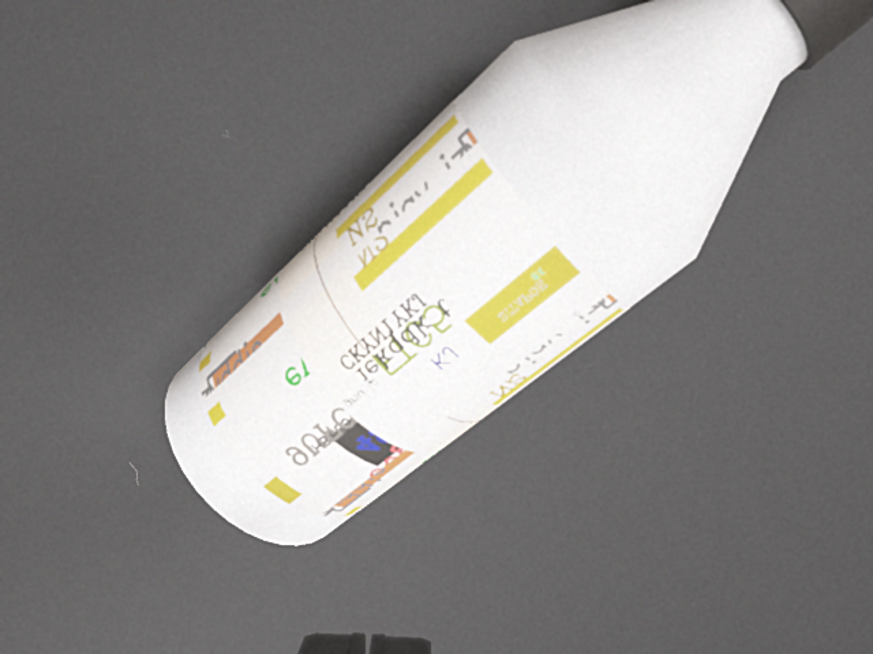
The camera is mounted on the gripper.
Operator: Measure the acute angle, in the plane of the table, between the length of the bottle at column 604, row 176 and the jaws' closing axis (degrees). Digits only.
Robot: 45
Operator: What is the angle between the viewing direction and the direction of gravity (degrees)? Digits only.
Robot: 23
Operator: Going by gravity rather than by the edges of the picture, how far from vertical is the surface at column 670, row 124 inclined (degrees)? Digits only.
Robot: 62
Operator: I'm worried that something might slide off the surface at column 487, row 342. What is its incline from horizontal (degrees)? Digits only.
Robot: 18
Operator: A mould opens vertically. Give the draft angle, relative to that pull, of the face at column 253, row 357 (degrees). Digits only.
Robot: 48
